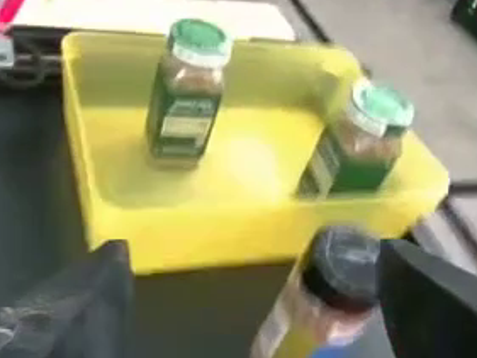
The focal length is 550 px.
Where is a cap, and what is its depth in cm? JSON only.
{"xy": [340, 280], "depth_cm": 25.1}
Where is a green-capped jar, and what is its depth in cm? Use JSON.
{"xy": [189, 83], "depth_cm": 37.5}
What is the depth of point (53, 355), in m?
0.067
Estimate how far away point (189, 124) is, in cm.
39.9
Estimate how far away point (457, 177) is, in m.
1.967
